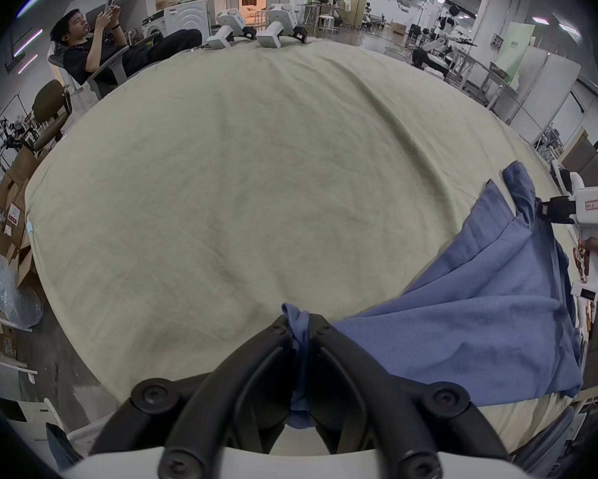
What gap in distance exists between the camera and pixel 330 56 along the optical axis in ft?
1.38

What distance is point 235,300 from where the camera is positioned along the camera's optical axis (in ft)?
0.45

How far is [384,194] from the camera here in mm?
188

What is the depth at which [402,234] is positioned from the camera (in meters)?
0.17

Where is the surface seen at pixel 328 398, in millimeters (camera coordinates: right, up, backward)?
(13, -72, -71)

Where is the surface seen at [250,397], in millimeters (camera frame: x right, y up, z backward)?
(-17, -54, -54)

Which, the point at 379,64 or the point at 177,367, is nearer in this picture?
the point at 177,367

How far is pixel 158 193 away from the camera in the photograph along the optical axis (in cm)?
17.3

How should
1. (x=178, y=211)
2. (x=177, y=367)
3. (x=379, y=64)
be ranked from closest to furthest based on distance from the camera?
1. (x=177, y=367)
2. (x=178, y=211)
3. (x=379, y=64)

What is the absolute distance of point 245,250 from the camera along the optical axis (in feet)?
0.51

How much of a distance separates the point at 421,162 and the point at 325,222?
16.8 centimetres

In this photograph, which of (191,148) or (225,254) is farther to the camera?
(191,148)

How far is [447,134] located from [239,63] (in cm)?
50.0

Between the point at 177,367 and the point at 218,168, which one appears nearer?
the point at 177,367

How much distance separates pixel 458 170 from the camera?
22.4cm

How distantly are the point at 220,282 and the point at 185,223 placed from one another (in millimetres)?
65

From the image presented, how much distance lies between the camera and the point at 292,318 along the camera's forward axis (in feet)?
0.34

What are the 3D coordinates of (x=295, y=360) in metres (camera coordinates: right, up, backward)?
(-0.002, -0.062, -0.090)

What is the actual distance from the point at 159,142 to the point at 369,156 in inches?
10.82

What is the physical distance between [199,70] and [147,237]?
1.546 ft

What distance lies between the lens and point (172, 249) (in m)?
0.15

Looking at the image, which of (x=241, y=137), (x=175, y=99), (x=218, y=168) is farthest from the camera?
(x=175, y=99)

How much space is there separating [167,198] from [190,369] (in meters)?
0.16
